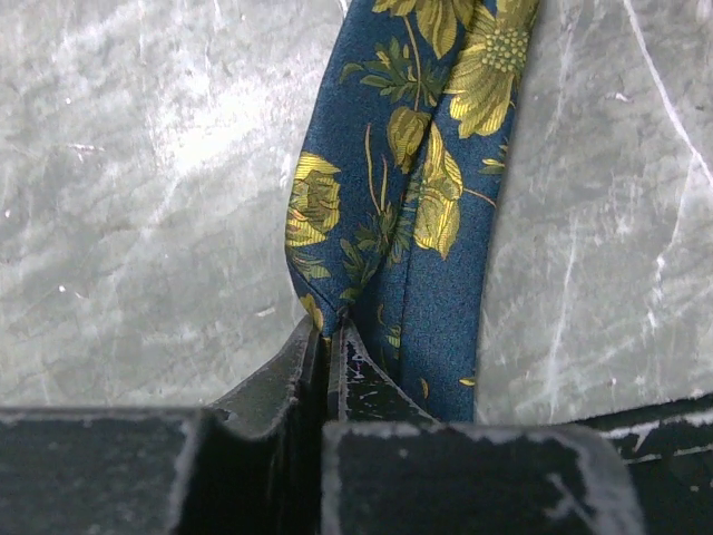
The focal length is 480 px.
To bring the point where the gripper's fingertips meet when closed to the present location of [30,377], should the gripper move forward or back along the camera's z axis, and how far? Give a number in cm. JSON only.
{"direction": "forward", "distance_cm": 2.5}

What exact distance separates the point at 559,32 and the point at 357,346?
11.0cm

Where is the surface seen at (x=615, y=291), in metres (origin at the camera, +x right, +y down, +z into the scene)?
(0.075, 0.007, 0.140)

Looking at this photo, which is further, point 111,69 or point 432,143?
point 111,69

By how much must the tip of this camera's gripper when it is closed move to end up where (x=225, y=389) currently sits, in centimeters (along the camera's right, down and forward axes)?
(-3.6, 2.3, 1.2)

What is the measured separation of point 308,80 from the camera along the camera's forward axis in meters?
0.156

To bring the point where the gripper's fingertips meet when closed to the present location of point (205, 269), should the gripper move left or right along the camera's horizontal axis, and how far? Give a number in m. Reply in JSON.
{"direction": "left", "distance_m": 0.043}

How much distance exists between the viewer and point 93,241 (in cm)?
16.9

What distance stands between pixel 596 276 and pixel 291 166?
0.326ft

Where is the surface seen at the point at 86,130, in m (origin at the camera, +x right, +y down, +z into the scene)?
(-0.096, -0.049, 0.169)

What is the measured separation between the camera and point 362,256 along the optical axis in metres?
0.139

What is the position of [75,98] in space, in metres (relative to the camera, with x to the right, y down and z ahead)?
(-0.101, -0.061, 0.170)

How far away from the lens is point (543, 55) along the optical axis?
0.143 m

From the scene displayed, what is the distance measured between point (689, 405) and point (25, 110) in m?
0.240

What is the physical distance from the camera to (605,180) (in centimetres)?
14.0

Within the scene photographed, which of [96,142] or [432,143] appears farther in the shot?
[96,142]

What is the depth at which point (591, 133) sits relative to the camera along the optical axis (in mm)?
141

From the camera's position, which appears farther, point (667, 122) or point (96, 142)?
point (96, 142)

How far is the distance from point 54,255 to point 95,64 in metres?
0.070

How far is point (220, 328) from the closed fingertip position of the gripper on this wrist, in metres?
0.040

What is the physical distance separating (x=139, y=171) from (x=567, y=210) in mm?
141

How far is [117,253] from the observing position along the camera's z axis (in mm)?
167

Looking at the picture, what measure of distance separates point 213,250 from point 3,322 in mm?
88

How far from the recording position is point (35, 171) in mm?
173

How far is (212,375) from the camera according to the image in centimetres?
16.2
